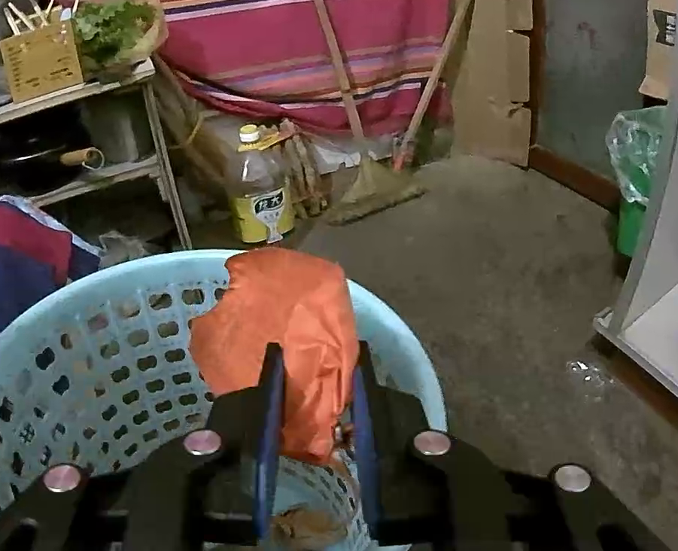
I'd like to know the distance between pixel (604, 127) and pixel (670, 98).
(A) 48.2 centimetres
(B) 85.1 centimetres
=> (B) 85.1 centimetres
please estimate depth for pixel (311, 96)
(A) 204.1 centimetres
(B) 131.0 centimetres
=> (B) 131.0 centimetres
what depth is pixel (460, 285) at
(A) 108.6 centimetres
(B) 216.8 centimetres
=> (A) 108.6 centimetres
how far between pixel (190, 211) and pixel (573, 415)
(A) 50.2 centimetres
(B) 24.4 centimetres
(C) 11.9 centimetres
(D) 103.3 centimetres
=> (D) 103.3 centimetres
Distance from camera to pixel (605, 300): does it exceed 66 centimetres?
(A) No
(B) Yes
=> (B) Yes
